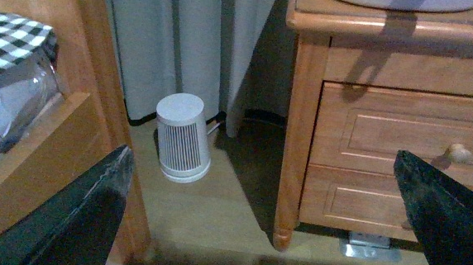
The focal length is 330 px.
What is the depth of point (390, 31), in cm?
37.5
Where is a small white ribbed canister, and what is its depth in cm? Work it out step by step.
Position in the image: (183, 139)
Endpoints: (176, 93), (187, 182)
Size in the image = sqrt((187 - 176)**2 + (182 - 93)**2) = 90 px
True size ~ 22.5 cm
Distance = focal length * true size / size in the image = 330 * 22.5 / 90 = 82.5 cm
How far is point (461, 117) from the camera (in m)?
0.418
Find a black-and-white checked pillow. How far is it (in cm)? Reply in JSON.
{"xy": [7, 41], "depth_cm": 32.2}
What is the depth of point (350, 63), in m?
0.421
